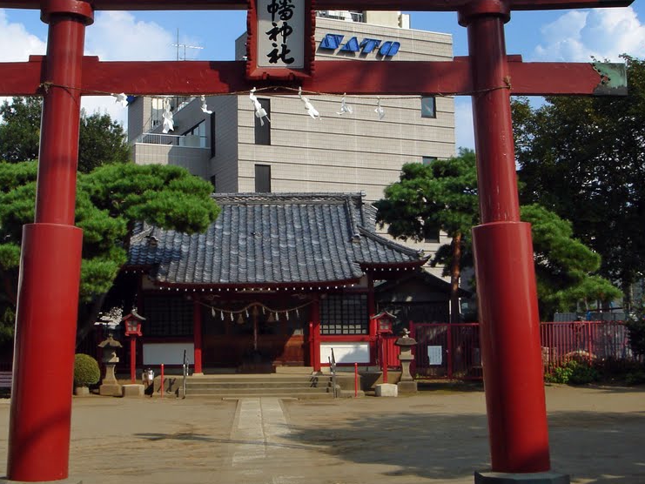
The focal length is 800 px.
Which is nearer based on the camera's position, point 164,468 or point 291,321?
point 164,468

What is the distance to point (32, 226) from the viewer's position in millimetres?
6684

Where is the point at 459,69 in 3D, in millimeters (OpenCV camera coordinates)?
(1248, -1582, 7346)

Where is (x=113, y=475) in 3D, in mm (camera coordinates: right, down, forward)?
(-2842, 3179, 10768)

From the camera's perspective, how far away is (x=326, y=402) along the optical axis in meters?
21.6

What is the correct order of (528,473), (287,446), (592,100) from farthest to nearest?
(592,100)
(287,446)
(528,473)

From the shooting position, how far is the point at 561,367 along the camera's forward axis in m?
24.4

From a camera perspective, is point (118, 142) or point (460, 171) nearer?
point (460, 171)

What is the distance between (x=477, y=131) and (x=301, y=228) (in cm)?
2109

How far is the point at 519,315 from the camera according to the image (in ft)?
21.8

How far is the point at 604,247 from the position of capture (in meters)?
31.2

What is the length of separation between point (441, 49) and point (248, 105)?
11.0m

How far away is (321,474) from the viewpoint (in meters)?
10.7

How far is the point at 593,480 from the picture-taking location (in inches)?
391

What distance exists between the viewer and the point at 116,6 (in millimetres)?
7410

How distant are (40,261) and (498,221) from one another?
386 cm

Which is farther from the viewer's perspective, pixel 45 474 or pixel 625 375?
pixel 625 375

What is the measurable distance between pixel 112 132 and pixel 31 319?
34800 mm

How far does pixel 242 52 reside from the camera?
41.0 meters

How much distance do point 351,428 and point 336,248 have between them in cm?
1115

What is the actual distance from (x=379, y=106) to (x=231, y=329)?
59.1ft

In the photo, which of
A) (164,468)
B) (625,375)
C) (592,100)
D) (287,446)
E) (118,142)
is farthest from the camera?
(118,142)

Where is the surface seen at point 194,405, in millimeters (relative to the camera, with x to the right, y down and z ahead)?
(-3363, 4286, 20864)
